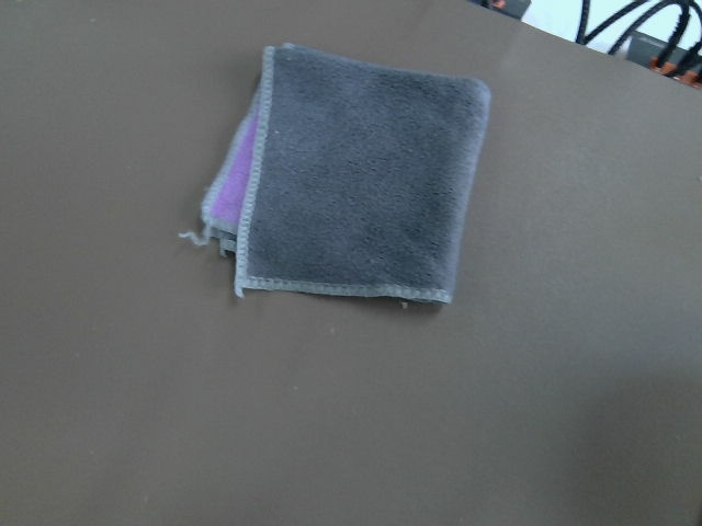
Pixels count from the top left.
Input: Could you tell me how far apart the surface at (x=78, y=55) and the surface at (x=165, y=479) really are in cm?
Output: 24
Input: How long would a straight line from the surface at (x=261, y=133) to the surface at (x=112, y=361) be in cm?
Output: 14
Input: Tell me how far into the scene the surface at (x=22, y=258) sits, measured from the camera. Measure in cm.
Output: 26
Input: Tell me which of the surface at (x=112, y=361) and the surface at (x=78, y=55) sits nearer to the lens.
Output: surface at (x=112, y=361)
